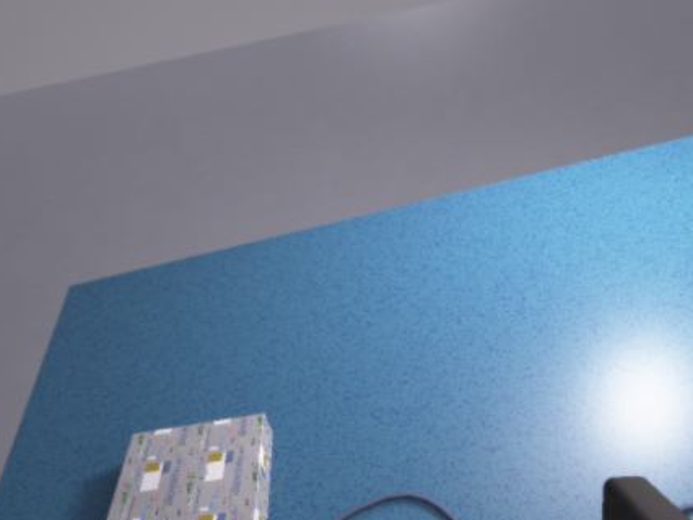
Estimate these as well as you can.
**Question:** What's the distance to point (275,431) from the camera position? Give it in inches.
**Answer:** Somewhere near 20.2in.

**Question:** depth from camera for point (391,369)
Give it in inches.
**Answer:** Its depth is about 21.5in.

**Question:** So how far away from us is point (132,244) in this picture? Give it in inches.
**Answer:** Maybe 87.9in.

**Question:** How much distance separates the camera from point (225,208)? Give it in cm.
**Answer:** It's roughly 233.5cm from the lens.

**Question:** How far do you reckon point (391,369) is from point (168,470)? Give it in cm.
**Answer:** It comes to 21.7cm.

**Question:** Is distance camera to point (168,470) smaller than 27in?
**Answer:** yes

